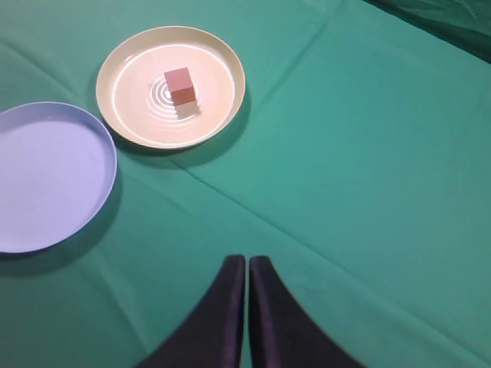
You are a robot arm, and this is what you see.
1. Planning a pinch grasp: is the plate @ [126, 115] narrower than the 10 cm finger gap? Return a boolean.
false
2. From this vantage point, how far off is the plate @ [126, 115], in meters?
about 0.494 m
